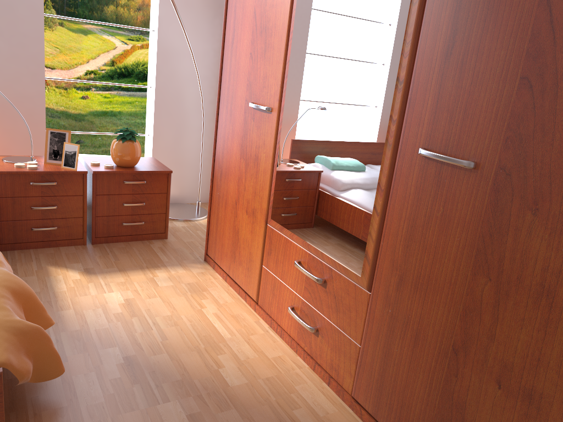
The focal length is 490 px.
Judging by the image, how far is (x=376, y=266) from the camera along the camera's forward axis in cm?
151

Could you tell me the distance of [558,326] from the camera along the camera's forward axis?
103 centimetres

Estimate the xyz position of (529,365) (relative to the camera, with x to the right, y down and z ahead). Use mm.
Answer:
(555, 346, 1092)

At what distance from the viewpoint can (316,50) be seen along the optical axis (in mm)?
1720

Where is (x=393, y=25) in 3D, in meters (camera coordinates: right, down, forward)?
(0.32, -0.53, 1.40)

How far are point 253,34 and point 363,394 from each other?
151 centimetres

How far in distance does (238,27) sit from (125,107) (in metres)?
3.19

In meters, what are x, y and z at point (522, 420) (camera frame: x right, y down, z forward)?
(0.55, 0.48, 1.11)

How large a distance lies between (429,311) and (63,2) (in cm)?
470

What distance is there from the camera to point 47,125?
16.1 ft

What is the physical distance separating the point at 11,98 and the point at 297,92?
6.64 feet

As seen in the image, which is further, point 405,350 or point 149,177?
point 149,177

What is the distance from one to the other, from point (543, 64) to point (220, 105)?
1.67 metres

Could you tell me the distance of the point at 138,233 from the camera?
9.38 ft

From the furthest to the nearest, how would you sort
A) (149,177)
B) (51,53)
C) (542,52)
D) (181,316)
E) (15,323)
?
(51,53) > (149,177) > (181,316) > (15,323) > (542,52)

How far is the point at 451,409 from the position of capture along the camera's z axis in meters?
1.29

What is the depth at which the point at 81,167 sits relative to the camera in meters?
2.64

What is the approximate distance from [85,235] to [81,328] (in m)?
0.90

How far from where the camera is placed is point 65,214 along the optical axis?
8.60ft

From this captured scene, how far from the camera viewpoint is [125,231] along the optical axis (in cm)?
282

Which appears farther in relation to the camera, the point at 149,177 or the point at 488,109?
the point at 149,177

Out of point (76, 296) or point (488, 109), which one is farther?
point (76, 296)

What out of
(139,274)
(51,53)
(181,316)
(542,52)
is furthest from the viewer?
(51,53)
